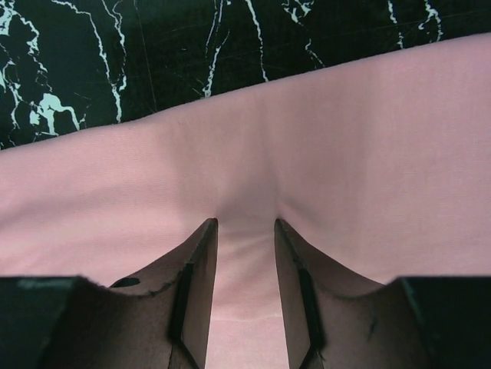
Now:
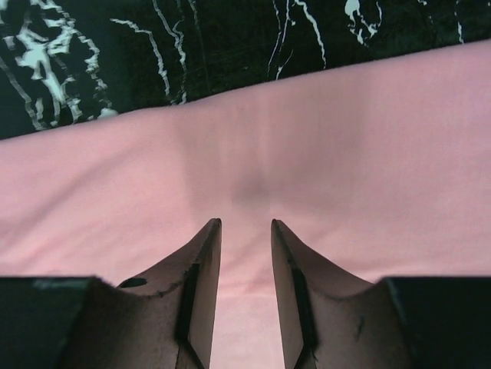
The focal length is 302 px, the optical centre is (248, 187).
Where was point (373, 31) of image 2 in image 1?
[306, 10]
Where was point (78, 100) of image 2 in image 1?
[19, 85]
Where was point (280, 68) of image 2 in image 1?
[217, 50]
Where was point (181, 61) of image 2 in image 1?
[121, 42]
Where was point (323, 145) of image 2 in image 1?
[263, 129]
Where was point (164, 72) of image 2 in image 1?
[104, 55]
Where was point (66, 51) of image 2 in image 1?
[7, 33]
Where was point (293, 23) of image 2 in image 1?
[228, 3]
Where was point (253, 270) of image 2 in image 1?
hidden
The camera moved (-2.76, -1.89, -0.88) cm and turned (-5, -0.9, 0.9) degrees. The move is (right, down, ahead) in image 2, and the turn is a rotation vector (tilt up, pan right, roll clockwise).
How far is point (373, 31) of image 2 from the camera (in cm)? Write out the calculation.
In image 1: (306, 10)
Lens distortion: small
With the camera's turn undone = (306, 10) rotated by (5, 0.9, -0.9) degrees = (311, -29)
Shift in x = 311 - 373 = -62 px
Pixels from centre = 311 - 248 = 63 px
Depth = (focal length · move right - pixels from centre · move ahead) / shift = (302 · (-2.76) - 63 · (-0.88)) / (-62) = (-833.52 - (-55.44)) / (-62) = -778.08 / (-62) = 12.5 cm
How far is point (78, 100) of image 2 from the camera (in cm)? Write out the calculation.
In image 1: (19, 85)
Lens distortion: small
With the camera's turn undone = (19, 85) rotated by (5, 0.9, -0.9) degrees = (17, 60)
Shift in x = 17 - 78 = -61 px
Pixels from centre = 17 - 248 = -231 px
Depth = (focal length · move right - pixels from centre · move ahead) / shift = (302 · (-2.76) - (-231) · (-0.88)) / (-61) = (-833.52 - 203.28) / (-61) = -1036.8 / (-61) = 17.0 cm
